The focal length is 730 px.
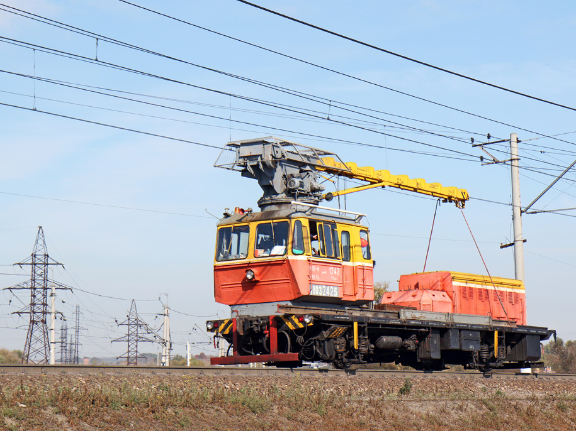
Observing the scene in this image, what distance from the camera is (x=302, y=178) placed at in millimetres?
20223

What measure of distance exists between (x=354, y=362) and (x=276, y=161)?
5738 mm

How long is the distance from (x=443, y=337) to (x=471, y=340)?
1.35 m

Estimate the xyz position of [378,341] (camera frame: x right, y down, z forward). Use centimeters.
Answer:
(249, 346, 2003)

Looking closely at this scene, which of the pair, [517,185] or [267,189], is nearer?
[267,189]

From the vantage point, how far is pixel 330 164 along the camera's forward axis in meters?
21.3

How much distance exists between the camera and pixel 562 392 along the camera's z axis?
1013 inches

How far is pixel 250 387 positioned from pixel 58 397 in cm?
488

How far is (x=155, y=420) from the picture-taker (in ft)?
49.1

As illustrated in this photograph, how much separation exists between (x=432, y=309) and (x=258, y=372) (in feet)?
20.4

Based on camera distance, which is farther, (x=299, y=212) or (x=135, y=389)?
(x=299, y=212)

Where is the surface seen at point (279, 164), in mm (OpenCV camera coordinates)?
(-236, -1393, 19920)

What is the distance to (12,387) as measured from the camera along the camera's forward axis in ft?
48.7

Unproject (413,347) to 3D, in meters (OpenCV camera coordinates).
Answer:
(3.66, 3.85, 21.29)

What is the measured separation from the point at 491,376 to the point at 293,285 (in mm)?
10262

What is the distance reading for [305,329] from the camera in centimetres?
1854

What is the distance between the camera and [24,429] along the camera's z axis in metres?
13.3

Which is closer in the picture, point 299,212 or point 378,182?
point 299,212

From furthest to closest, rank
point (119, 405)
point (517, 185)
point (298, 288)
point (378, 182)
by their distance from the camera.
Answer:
1. point (517, 185)
2. point (378, 182)
3. point (298, 288)
4. point (119, 405)

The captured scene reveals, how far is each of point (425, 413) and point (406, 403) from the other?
566 mm

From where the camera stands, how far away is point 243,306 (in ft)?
64.0

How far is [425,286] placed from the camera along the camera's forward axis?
23.7 meters

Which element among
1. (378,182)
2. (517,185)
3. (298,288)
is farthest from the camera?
(517,185)
